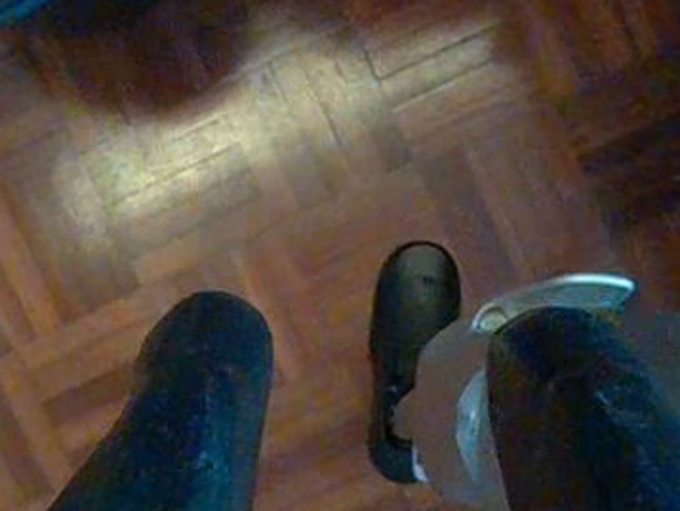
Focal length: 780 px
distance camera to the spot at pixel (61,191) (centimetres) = 64
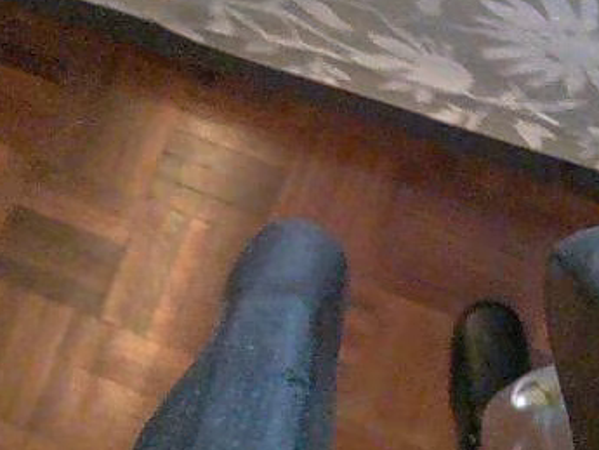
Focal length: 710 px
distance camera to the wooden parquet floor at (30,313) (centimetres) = 73
